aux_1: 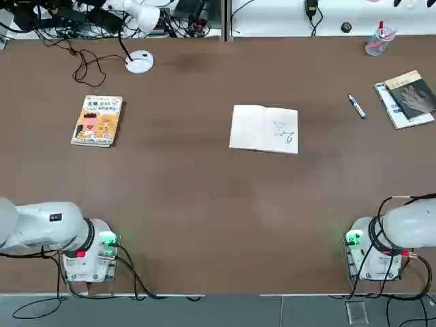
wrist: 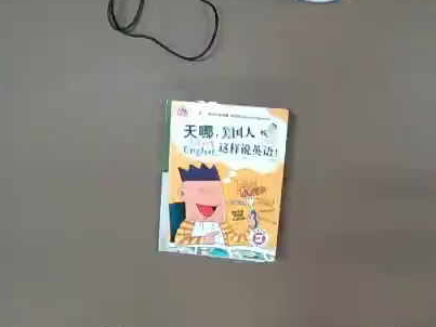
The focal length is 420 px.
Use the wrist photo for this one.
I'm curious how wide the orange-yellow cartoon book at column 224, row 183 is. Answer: roughly 18.7 cm
